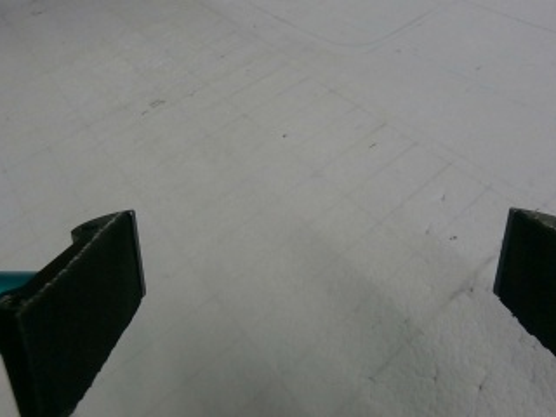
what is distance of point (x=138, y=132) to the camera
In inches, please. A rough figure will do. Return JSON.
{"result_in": 8}
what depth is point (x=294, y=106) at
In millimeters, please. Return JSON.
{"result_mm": 208}
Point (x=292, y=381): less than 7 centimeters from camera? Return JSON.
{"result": false}
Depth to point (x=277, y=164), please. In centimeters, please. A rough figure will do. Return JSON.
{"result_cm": 18}
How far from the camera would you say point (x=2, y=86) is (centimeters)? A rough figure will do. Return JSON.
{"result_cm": 25}
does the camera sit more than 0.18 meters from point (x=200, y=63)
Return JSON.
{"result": true}
